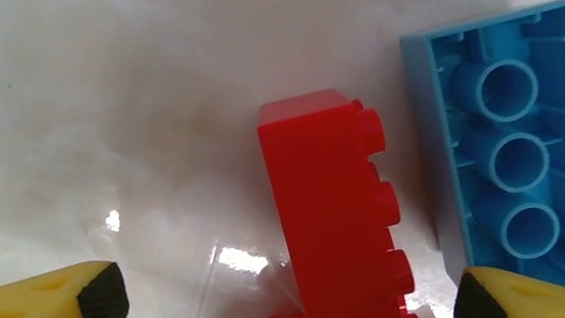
After rotating the picture half a turn, is the red lego at pixel (334, 232) on the right or left of the upturned blue lego at pixel (514, 151)?
Answer: Right.
To help a person at the camera spot the upturned blue lego at pixel (514, 151), should I tell them it's left or right of the red lego at pixel (334, 232)?
Answer: Right.
